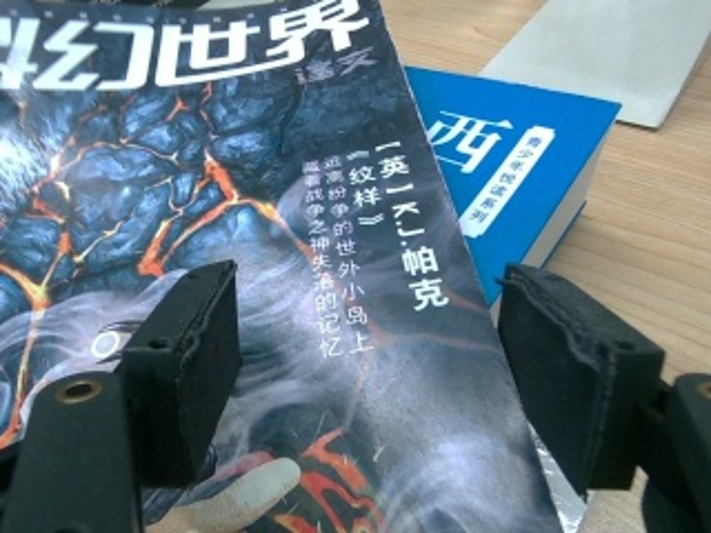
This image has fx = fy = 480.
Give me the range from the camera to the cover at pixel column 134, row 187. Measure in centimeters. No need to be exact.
14 centimeters

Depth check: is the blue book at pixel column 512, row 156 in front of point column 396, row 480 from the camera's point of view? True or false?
false

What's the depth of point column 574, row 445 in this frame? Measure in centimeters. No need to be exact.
7 centimeters

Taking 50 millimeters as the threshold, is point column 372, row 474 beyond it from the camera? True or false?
true

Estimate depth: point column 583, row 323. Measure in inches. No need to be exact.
3 inches

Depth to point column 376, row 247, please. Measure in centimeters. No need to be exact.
10 centimeters

